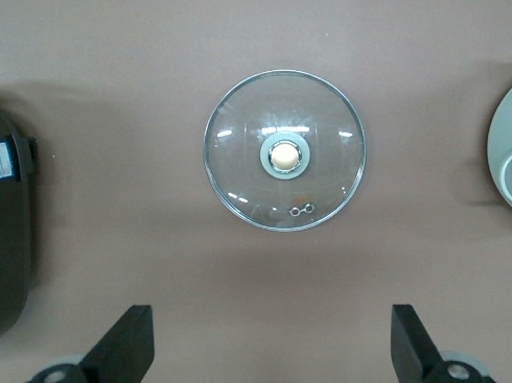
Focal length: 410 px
Gripper vs the lid seen at column 285, row 138 in the camera picture: move up or move down to point straight at it? Return JSON. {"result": "up"}
After a 200 mm push forward along its pointing axis, is the end effector still shy of the lid seen at column 285, row 138? Return JSON. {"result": true}
